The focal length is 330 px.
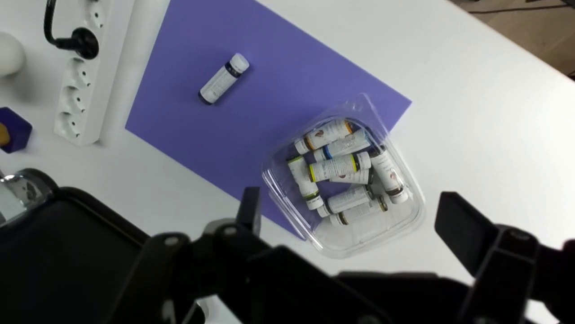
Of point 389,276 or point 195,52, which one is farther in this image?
point 195,52

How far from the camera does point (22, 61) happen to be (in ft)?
1.622

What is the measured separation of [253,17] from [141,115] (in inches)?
8.81

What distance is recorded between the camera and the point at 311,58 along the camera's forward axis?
41.2cm

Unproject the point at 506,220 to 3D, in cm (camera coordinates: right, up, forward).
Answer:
(28.6, -7.4, 43.4)

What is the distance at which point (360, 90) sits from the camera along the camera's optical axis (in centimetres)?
41.4

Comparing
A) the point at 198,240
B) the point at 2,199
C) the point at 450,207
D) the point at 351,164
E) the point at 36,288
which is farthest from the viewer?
the point at 2,199

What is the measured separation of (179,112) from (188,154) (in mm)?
65

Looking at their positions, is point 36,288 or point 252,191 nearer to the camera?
point 252,191

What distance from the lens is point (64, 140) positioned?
0.542 metres

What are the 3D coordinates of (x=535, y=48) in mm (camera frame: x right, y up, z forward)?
(755, 355, 1012)

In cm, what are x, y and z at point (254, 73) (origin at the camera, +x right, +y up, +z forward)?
(-4.6, 11.9, 43.4)

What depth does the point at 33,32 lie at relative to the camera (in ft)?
1.571

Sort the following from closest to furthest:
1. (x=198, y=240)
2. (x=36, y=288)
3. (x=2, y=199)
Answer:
(x=198, y=240) → (x=36, y=288) → (x=2, y=199)

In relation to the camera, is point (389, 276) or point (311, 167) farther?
point (311, 167)

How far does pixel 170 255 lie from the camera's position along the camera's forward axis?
100mm

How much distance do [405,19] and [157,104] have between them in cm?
35.0

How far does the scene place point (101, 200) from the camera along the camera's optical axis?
576 mm

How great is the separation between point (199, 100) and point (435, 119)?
314 mm

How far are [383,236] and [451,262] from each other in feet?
0.342

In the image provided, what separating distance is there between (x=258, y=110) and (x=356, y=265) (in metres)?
0.277

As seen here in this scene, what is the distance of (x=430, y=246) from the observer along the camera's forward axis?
470mm

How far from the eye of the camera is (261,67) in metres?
0.429
